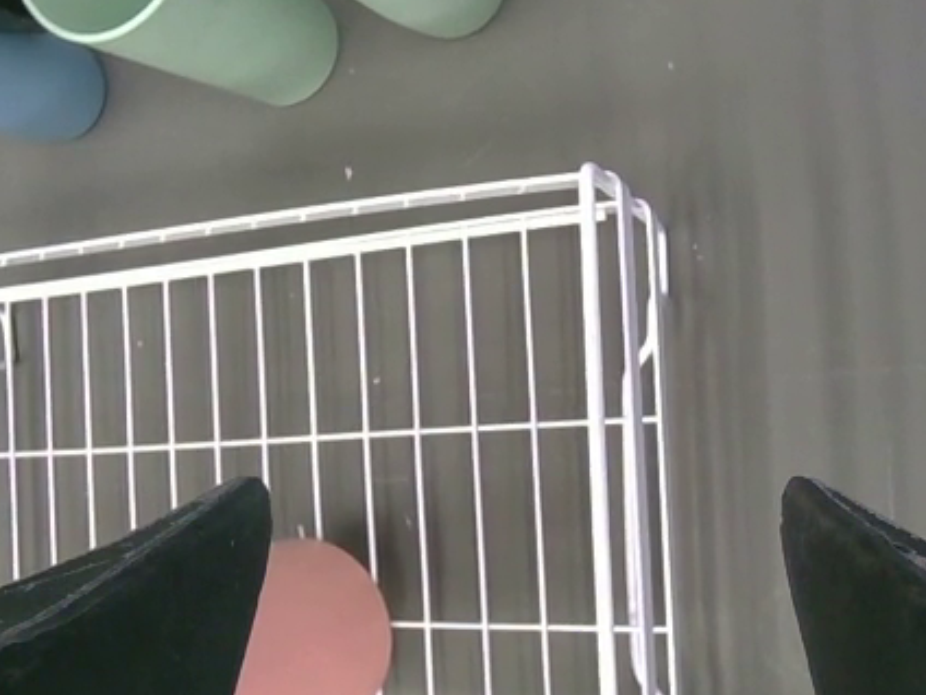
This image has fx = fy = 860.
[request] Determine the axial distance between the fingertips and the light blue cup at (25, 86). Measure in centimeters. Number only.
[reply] 30.6
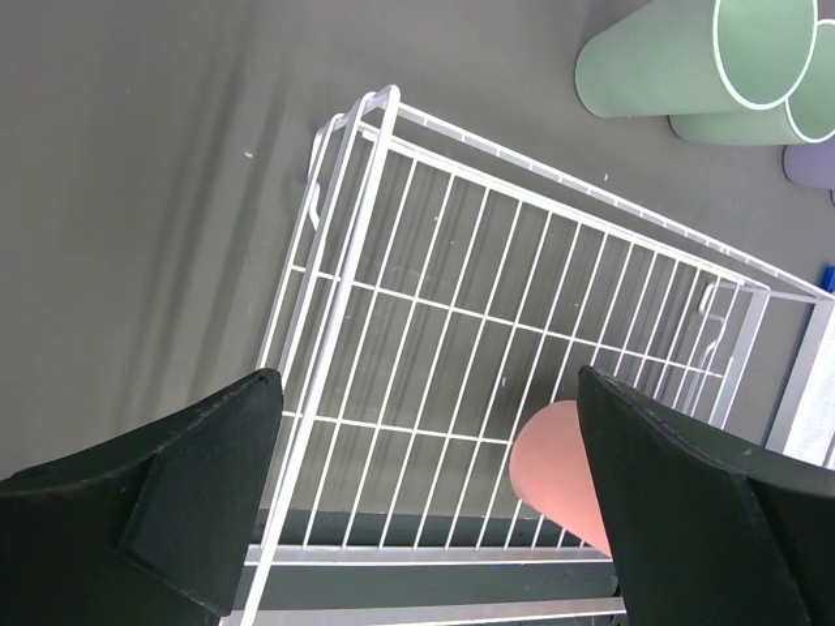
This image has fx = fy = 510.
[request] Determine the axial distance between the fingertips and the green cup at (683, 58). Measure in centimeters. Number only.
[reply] 22.0
